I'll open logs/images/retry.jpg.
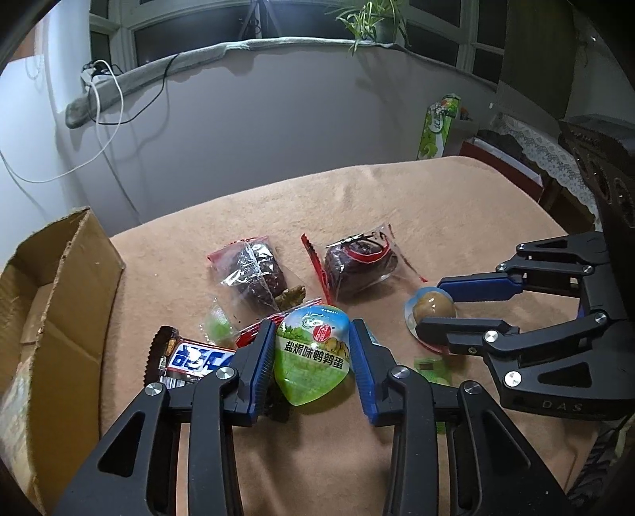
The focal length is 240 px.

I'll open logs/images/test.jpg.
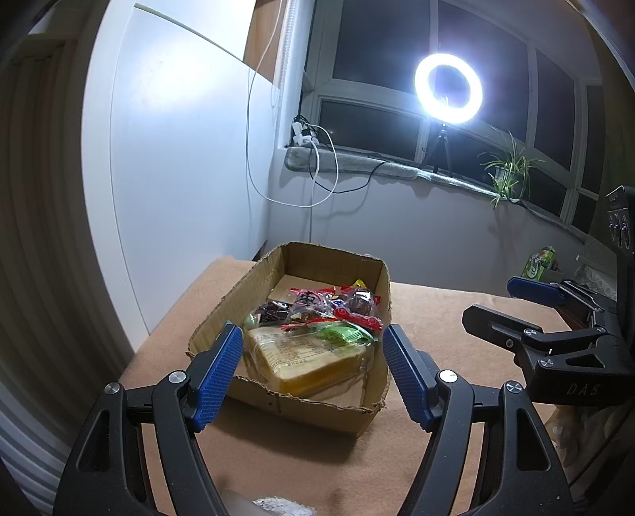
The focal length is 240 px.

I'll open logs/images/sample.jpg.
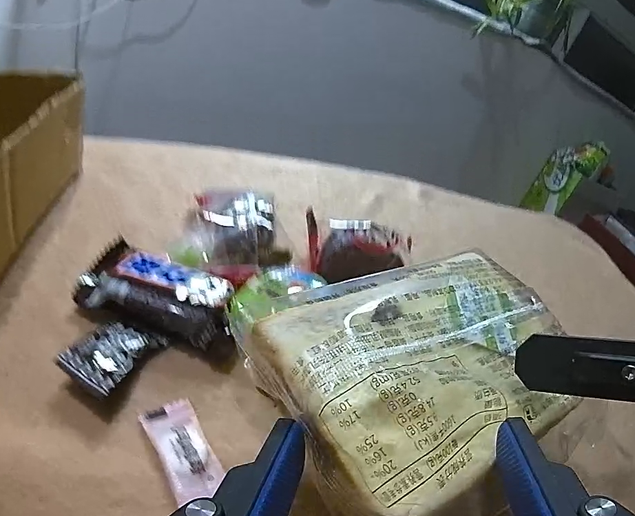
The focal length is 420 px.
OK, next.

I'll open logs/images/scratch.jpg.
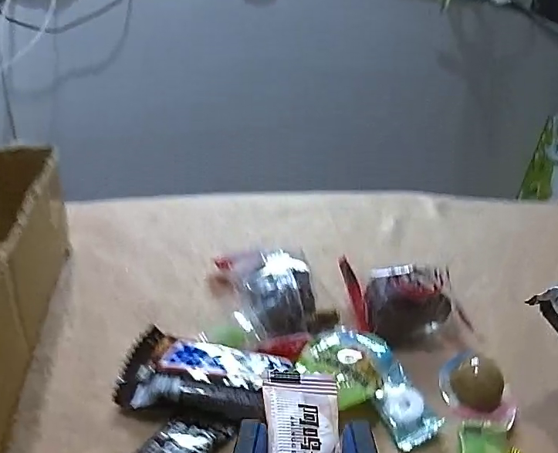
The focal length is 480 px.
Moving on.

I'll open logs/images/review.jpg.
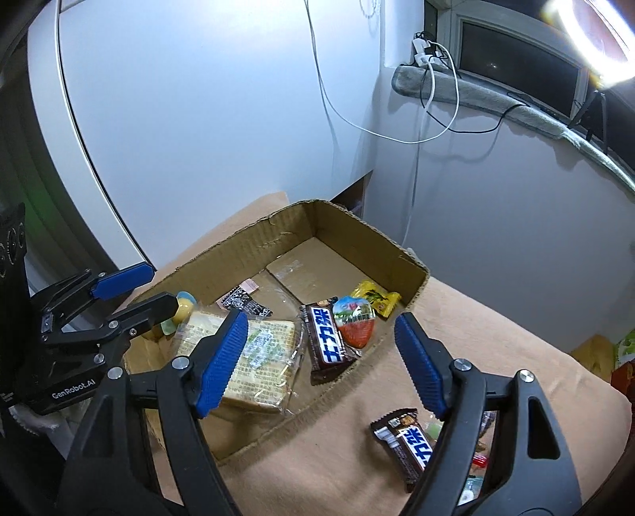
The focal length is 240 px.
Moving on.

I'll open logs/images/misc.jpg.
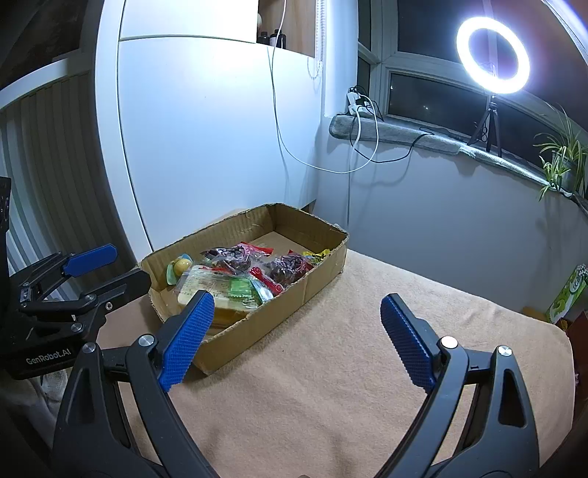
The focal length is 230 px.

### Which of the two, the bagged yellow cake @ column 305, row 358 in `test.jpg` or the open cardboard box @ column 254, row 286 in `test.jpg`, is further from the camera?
The open cardboard box, it's more distant.

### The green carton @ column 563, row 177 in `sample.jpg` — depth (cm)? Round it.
I'd say 81 centimeters.

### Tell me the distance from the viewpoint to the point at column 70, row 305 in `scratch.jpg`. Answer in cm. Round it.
I'd estimate 23 centimeters.

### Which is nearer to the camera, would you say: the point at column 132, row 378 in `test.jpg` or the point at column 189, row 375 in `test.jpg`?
The point at column 189, row 375 in `test.jpg` is closer.

